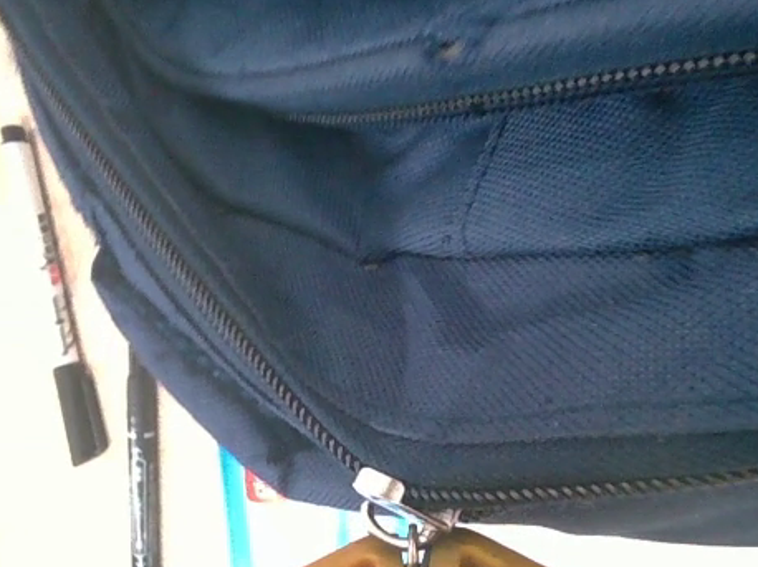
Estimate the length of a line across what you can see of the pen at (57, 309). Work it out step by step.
True span ≈ 14.1 cm
Edges: (16, 125), (91, 456)
Span in pixels = √((91 − 16)² + (456 − 125)²) = 339 px
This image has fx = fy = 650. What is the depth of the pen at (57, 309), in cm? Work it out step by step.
Depth = focal length × true span / span in pixels = 650 × 14.1 / 339 = 27.0 cm
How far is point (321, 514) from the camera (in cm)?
20.2
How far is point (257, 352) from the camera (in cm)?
10.8
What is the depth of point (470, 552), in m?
0.084
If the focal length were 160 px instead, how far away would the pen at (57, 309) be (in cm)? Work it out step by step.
Depth = focal length × true span / span in pixels = 160 × 14.1 / 339 = 6.7 cm
